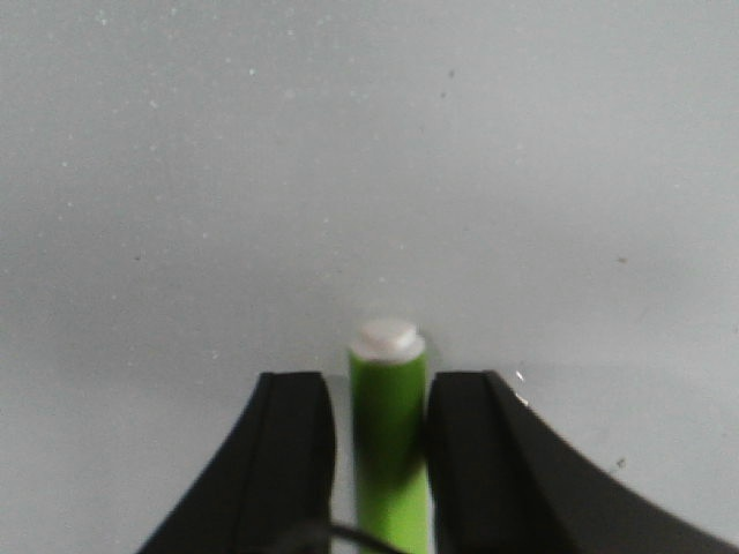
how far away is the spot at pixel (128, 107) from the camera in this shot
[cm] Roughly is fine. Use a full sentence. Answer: The range from the camera to the spot at pixel (128, 107) is 11 centimeters.
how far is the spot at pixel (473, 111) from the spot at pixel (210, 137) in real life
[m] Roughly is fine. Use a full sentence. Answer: The distance of the spot at pixel (210, 137) from the spot at pixel (473, 111) is about 0.05 meters.
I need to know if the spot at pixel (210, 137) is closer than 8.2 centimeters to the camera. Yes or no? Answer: No.
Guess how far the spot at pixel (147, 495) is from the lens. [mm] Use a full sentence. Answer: In this image, the depth of the spot at pixel (147, 495) is roughly 133 millimeters.
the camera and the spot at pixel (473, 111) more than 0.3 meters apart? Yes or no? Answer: No.
